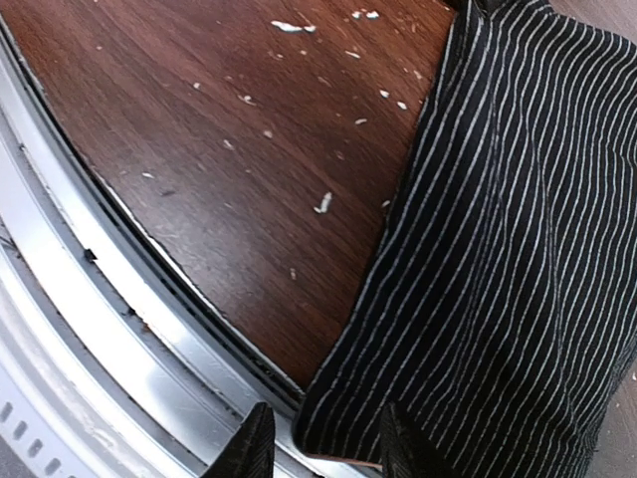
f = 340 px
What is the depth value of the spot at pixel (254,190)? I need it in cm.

11.4 centimeters

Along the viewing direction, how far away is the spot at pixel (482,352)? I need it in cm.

11.4 centimeters

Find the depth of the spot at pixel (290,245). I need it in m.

0.115 meters

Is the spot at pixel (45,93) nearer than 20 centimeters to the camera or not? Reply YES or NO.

YES

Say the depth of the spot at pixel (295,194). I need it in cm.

11.5 centimeters

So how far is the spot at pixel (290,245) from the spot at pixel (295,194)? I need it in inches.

0.7 inches

